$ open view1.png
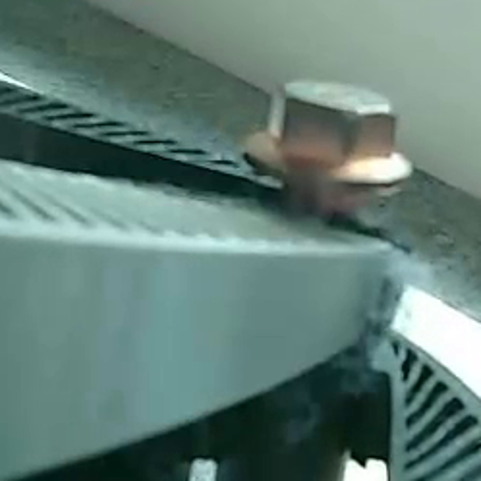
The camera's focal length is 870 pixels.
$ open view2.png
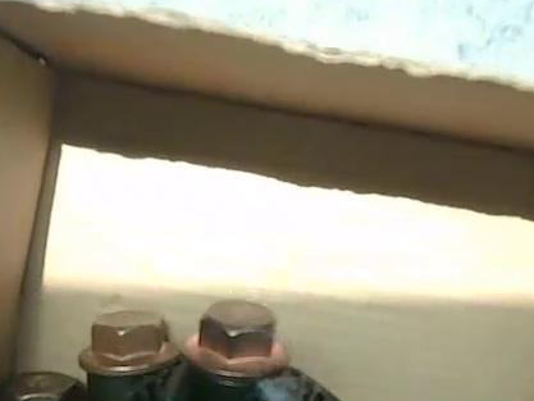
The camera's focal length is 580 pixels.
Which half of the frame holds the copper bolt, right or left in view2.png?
Left.
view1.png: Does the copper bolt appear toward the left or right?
Right.
